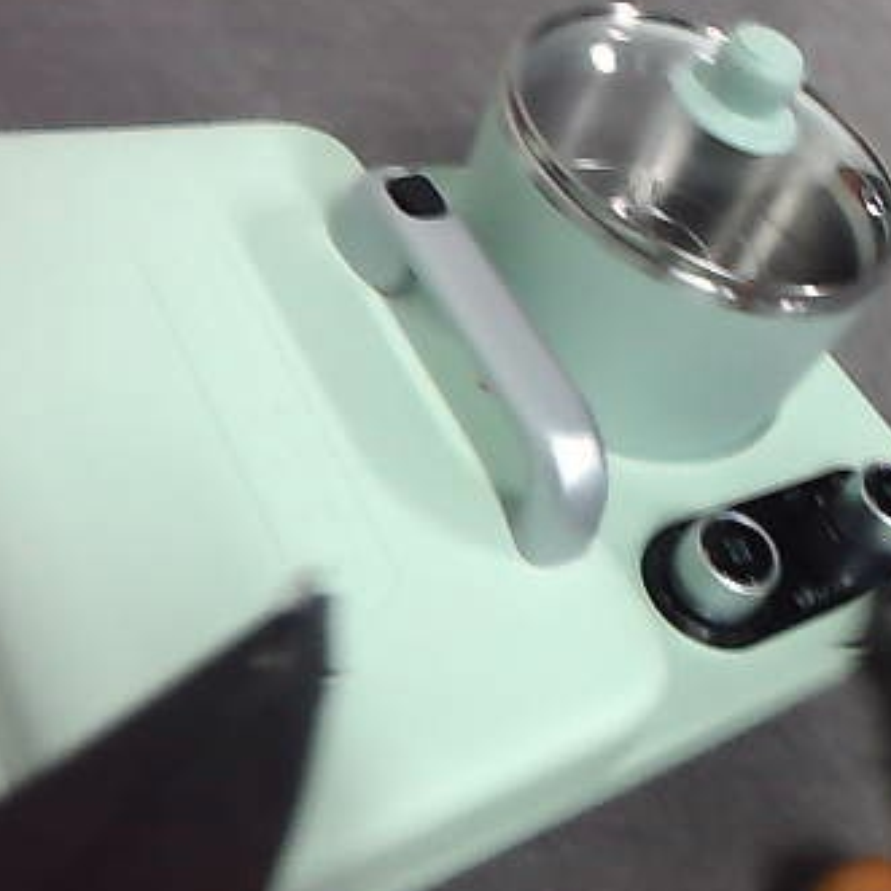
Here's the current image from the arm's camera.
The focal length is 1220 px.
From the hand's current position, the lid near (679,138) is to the right.
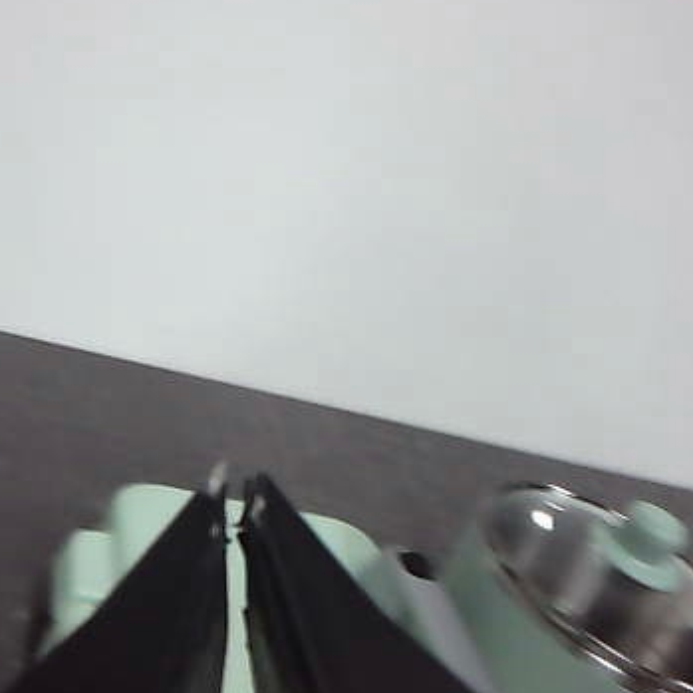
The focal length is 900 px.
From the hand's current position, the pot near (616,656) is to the right.
